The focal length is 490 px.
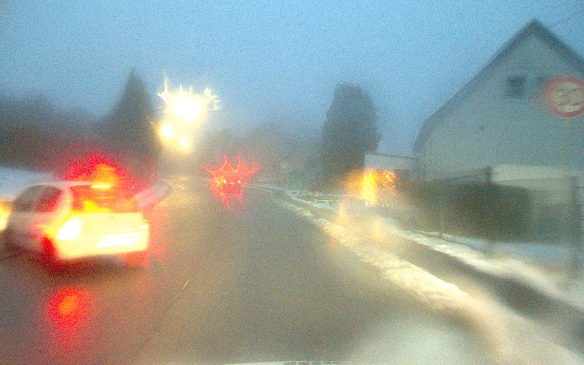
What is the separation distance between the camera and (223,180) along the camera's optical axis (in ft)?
143

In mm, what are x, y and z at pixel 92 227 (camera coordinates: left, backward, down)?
(3168, -7606, 706)

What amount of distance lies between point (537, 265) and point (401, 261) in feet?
7.24

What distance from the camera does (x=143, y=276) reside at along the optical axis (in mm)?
7824

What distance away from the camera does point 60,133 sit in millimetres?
21848

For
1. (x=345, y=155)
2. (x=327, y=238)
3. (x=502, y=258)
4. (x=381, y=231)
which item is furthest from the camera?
(x=345, y=155)

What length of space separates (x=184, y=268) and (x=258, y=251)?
226 cm

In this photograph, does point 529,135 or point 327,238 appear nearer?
point 327,238

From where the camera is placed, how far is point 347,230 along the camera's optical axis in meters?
14.2

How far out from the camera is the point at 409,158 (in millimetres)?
33557

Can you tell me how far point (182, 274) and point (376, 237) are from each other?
6.66 m

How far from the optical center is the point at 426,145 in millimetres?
28688

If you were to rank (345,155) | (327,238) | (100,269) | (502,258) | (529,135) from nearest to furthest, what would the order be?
(100,269) → (502,258) → (327,238) → (529,135) → (345,155)

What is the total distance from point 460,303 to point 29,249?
7.04m

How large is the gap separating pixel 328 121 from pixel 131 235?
109 ft

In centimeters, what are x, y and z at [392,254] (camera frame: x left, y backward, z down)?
(-184, -947, 138)

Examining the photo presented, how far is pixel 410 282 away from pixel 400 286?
181mm

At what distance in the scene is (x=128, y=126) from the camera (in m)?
49.1

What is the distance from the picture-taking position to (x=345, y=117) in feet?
129

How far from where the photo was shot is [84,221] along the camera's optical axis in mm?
7546

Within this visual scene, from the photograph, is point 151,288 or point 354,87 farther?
point 354,87

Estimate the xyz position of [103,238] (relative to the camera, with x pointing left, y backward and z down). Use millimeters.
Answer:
(3019, -7687, 886)
